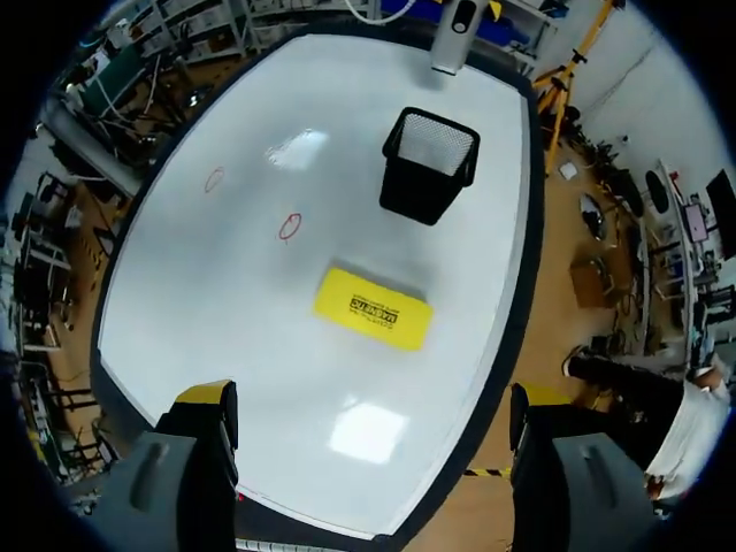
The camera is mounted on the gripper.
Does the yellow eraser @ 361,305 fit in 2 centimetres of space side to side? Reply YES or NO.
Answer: NO
